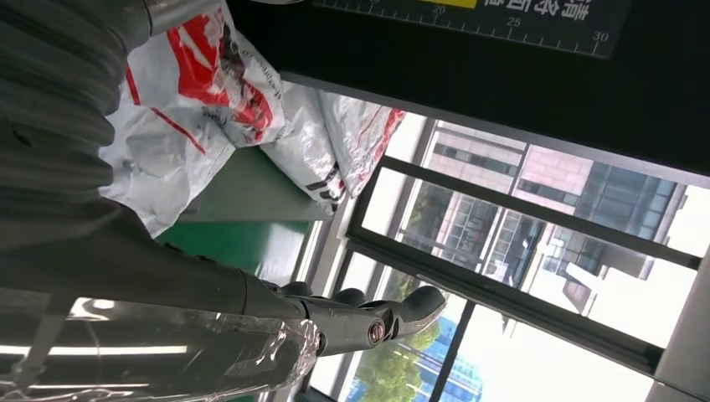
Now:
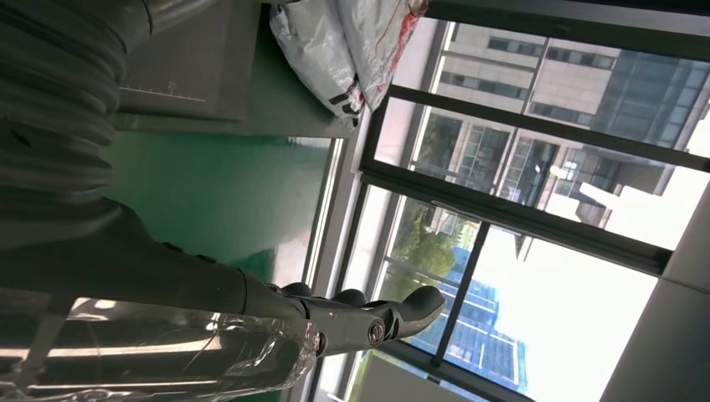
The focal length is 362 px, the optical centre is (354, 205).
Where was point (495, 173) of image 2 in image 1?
[483, 246]
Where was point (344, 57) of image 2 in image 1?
[323, 146]
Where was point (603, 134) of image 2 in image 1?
[586, 221]
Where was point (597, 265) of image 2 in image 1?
[586, 352]
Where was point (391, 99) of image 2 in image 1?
[383, 169]
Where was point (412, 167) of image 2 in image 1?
[400, 237]
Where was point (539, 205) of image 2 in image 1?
[526, 282]
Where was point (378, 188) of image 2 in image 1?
[364, 256]
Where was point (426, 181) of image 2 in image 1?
[412, 253]
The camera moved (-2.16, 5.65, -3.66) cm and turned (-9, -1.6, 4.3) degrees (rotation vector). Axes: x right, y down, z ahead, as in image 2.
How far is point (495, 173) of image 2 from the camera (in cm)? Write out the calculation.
In image 1: (483, 246)
Lens distortion: small
Corrected for the turn = (483, 246) rotated by (9, 1.6, -4.3) degrees = (495, 179)
Shift in y = 179 - 173 = 6 px, too small to triangulate
Depth by eye: about 234.6 cm
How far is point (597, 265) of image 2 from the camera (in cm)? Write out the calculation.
In image 1: (586, 352)
Lens distortion: small
Corrected for the turn = (586, 352) rotated by (9, 1.6, -4.3) degrees = (597, 274)
Shift in y = 274 - 265 = 9 px, too small to triangulate
Depth by eye: about 222.5 cm
